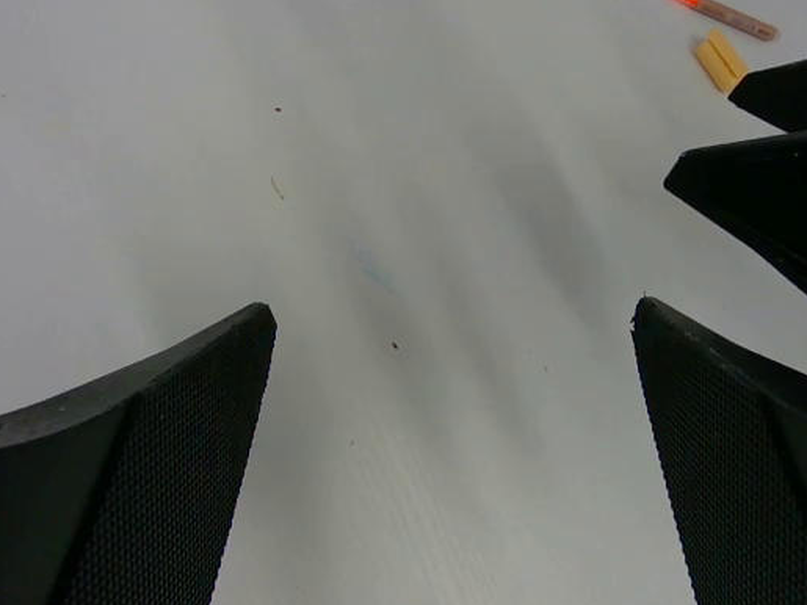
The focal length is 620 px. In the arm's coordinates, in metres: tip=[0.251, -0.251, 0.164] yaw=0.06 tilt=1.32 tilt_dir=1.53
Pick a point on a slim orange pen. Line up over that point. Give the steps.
Slim orange pen: at (705, 7)
Where the gripper would land: (336, 406)
Gap right in the picture ≈ 0.260 m
Gap up in the picture ≈ 0.311 m
Picture right, in the arm's axes = (cos(yaw), sin(yaw)) = (cos(0.06), sin(0.06)) = (0.998, 0.060)
Picture up, in the arm's axes = (-sin(yaw), cos(yaw)) = (-0.060, 0.998)
Move = gap right * picture right + gap up * picture up = 0.260 * (0.998, 0.060) + 0.311 * (-0.060, 0.998) = (0.241, 0.326) m
Goal = tip + move = (0.251, -0.251) + (0.241, 0.326) = (0.492, 0.075) m
Length of the move = sqrt(0.241^2 + 0.326^2) = 0.405 m
Lined up before moving (within 0.02 m)? 0.405 >= 0.02, so no
